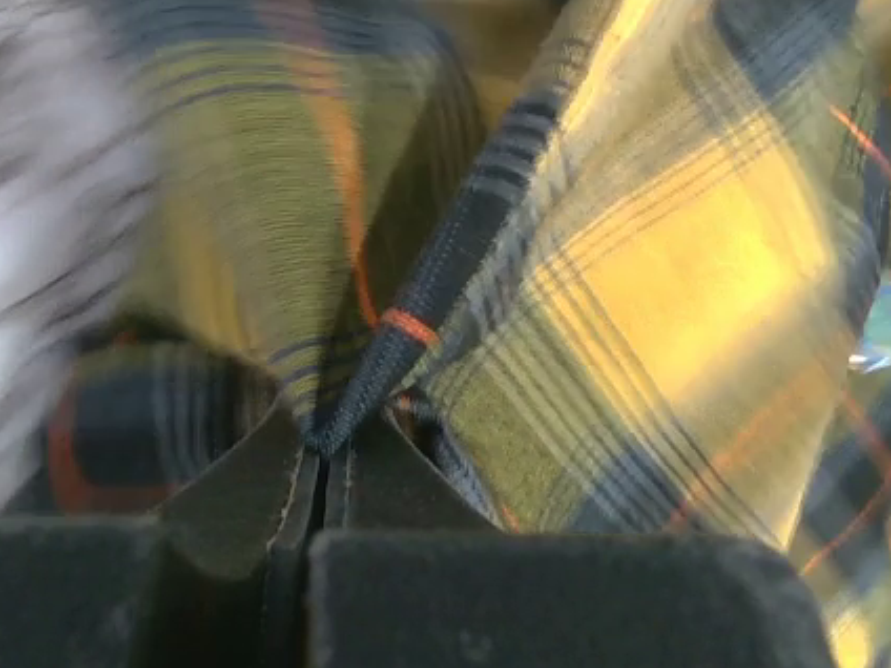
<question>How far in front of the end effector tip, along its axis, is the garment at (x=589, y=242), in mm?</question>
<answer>Close to 36 millimeters.</answer>
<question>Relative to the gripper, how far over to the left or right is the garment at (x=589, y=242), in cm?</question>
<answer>Looks like 5.2 centimeters right.</answer>
